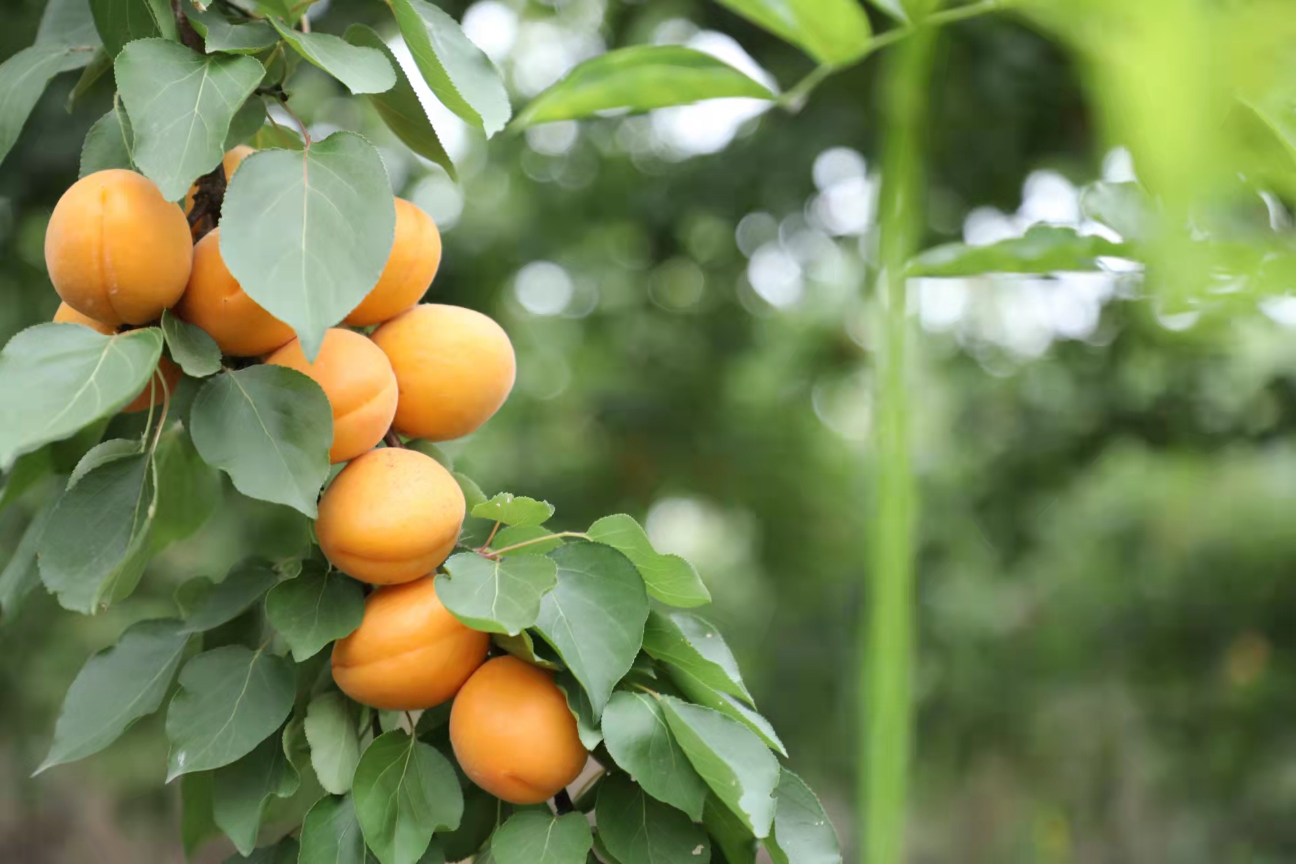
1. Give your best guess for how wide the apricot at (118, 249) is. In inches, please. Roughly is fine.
That'd be about 2 inches.
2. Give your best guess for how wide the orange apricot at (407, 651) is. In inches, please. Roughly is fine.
That'd be about 2 inches.
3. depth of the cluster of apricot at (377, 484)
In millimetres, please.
Its depth is about 526 millimetres.
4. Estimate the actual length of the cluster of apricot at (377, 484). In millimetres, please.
I'd put the cluster of apricot at (377, 484) at 235 millimetres.
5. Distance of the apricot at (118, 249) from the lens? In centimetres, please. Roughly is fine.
That's 50 centimetres.
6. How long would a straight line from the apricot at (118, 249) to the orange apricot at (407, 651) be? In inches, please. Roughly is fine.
Somewhere around 6 inches.
